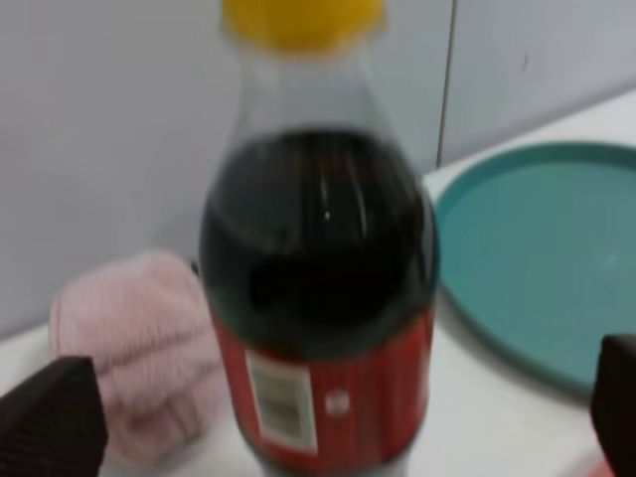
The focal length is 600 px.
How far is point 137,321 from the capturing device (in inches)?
10.53

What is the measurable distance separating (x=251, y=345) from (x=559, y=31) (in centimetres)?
44.6

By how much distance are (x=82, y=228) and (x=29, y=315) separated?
63 millimetres

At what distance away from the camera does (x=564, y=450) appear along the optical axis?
293 mm

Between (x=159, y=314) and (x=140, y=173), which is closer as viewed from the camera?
(x=159, y=314)

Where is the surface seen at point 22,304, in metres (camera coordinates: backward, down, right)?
(-0.356, 0.037, -0.176)

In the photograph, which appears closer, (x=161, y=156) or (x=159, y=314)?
(x=159, y=314)

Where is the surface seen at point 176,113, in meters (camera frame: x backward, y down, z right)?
(-0.345, -0.073, -0.083)

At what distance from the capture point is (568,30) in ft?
1.611

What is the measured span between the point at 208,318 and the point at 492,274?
0.186 m

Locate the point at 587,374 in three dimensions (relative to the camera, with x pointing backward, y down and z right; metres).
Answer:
(-0.316, 0.069, 0.138)

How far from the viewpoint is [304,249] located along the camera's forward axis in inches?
4.95

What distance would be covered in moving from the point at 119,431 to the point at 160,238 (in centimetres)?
14.8

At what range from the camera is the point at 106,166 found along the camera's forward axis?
339 mm

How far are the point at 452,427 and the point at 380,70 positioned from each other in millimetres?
237

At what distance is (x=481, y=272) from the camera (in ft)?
1.242

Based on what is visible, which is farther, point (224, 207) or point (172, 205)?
point (172, 205)

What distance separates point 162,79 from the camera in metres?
0.330

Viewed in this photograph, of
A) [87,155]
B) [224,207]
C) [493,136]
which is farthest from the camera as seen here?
[493,136]

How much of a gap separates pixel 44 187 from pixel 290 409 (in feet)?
0.778

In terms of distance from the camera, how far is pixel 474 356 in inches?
13.22

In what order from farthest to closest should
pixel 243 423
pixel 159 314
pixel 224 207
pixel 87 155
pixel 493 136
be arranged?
1. pixel 493 136
2. pixel 87 155
3. pixel 159 314
4. pixel 243 423
5. pixel 224 207

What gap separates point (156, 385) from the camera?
0.872 feet
